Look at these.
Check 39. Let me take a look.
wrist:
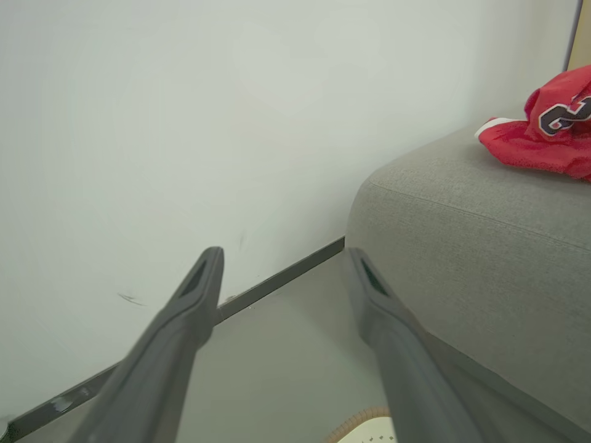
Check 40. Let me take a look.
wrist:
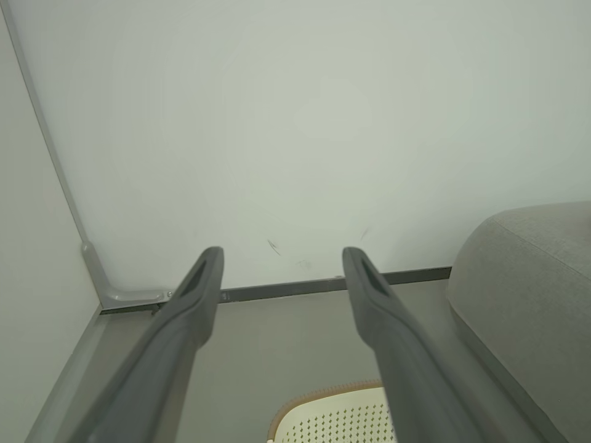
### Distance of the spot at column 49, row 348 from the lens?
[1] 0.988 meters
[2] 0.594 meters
2

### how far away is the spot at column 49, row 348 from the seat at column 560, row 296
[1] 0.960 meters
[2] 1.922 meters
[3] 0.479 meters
1

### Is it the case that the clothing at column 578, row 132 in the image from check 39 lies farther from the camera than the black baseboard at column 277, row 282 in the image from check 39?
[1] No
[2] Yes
1

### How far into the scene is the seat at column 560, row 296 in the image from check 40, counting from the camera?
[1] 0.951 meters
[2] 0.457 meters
2

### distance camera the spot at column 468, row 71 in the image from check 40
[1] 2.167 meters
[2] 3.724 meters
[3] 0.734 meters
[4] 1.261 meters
3

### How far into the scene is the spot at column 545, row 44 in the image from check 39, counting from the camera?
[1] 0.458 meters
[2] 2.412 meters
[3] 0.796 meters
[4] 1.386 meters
4

